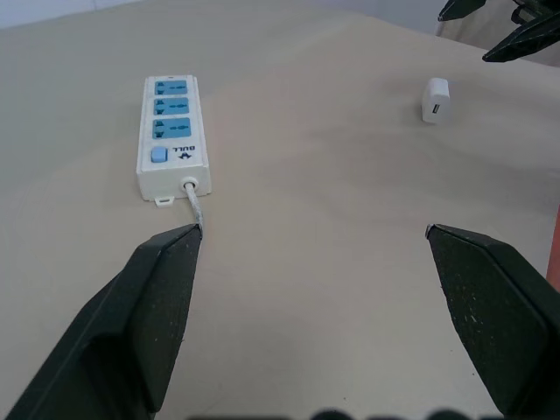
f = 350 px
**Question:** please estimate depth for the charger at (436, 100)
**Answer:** 39.5 centimetres.

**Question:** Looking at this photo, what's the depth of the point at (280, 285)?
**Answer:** 23.5 centimetres.

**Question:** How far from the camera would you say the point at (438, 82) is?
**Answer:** 40.8 centimetres.

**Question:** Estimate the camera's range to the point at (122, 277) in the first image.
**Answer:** 6.6 centimetres.

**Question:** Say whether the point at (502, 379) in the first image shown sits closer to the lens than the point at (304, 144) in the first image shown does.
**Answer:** Yes.

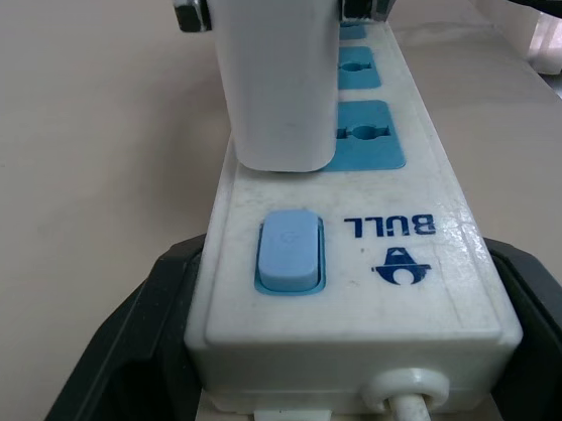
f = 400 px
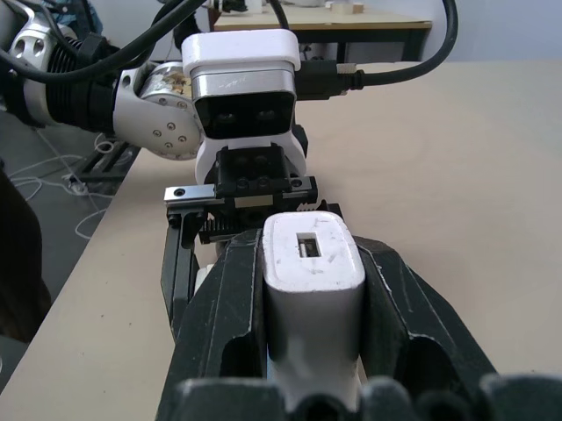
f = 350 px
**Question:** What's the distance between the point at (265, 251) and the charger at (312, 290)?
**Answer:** 1.6 centimetres.

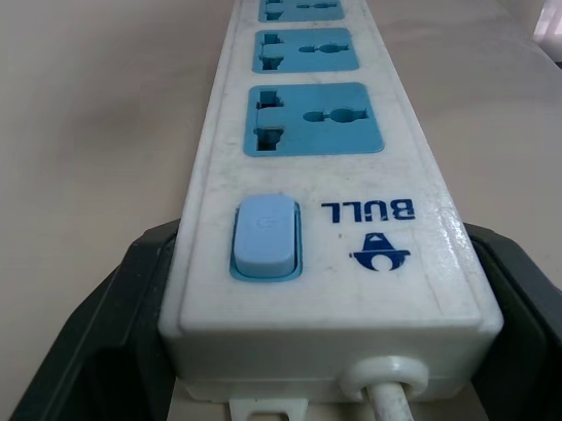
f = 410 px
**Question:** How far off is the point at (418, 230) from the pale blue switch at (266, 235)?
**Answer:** 2.8 centimetres.

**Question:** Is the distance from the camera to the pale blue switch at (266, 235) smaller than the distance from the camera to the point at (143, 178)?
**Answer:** Yes.

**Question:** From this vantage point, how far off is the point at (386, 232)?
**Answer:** 7.5 centimetres.

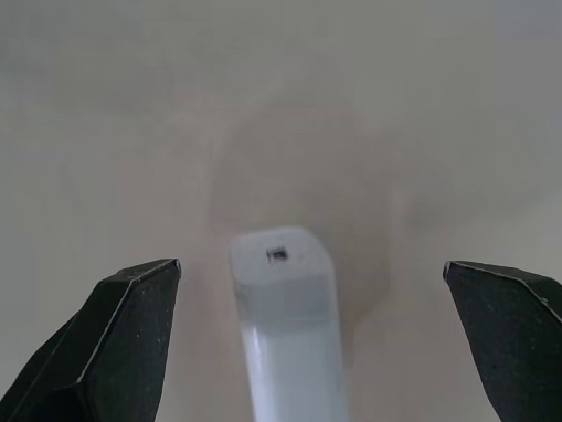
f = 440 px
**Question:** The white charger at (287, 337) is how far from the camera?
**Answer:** 10.7 centimetres.

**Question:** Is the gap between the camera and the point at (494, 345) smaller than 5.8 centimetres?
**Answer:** No.

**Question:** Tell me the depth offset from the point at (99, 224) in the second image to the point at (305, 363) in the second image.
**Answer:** -5.7 centimetres.

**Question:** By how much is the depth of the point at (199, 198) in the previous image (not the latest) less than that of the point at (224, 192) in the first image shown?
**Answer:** 21.4 centimetres.

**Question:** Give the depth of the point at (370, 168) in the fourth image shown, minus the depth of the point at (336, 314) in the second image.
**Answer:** 2.0 centimetres.

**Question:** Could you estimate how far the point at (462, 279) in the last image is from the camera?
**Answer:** 9.7 centimetres.

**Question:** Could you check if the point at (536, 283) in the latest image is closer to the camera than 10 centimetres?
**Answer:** Yes.

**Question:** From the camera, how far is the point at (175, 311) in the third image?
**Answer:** 14.0 centimetres.

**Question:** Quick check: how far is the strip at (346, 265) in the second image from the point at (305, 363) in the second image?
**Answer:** 1.9 centimetres.

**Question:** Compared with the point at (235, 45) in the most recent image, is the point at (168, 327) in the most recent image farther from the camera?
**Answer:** No.

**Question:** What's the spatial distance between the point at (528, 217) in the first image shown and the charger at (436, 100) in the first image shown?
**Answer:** 16.5 centimetres.

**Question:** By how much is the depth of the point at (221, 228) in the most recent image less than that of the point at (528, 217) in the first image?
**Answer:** 18.6 centimetres.

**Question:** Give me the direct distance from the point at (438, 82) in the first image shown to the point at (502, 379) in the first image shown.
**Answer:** 41.4 centimetres.

